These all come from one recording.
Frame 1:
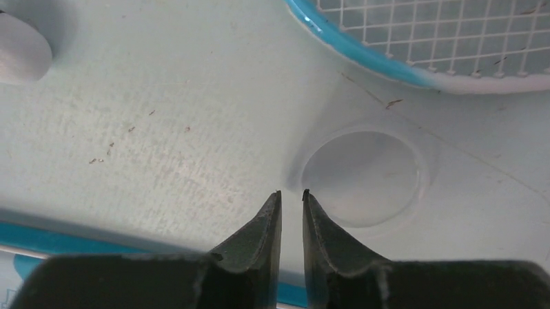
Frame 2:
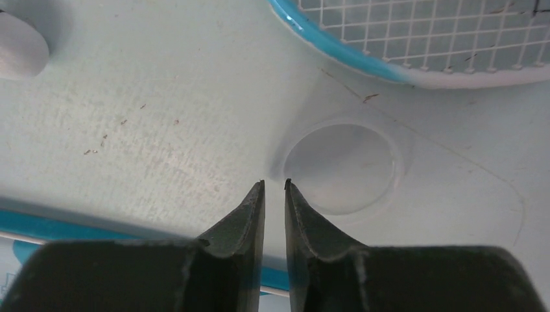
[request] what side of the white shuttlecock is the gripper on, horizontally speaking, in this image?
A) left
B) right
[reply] B
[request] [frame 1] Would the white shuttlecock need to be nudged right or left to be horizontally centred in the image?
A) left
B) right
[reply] B
